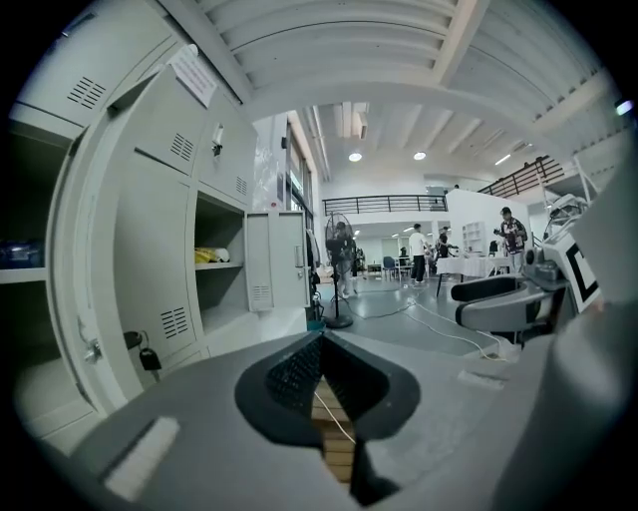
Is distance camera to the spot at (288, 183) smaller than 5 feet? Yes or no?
no

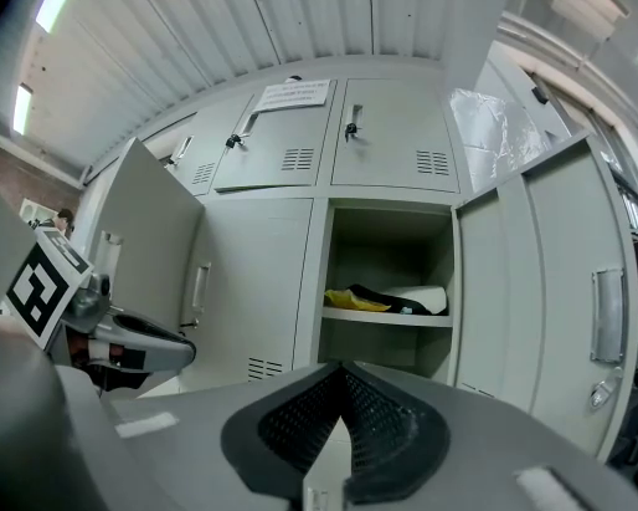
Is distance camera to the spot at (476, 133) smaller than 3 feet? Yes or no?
yes

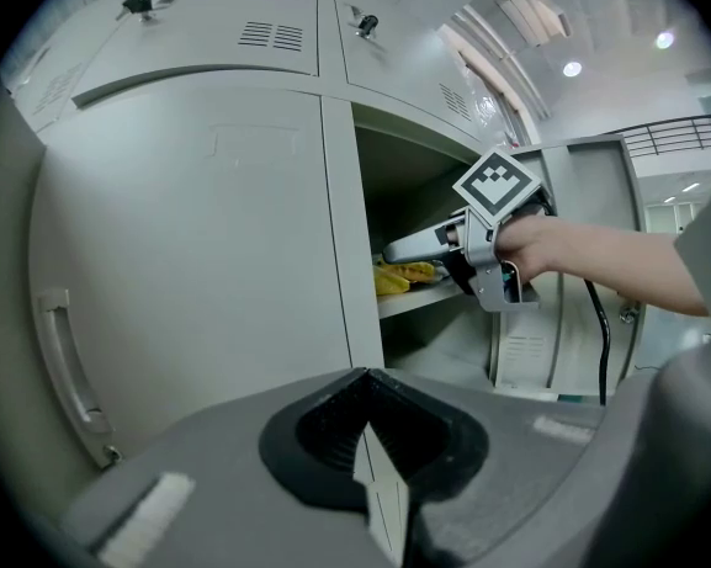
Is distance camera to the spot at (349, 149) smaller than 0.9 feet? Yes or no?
yes

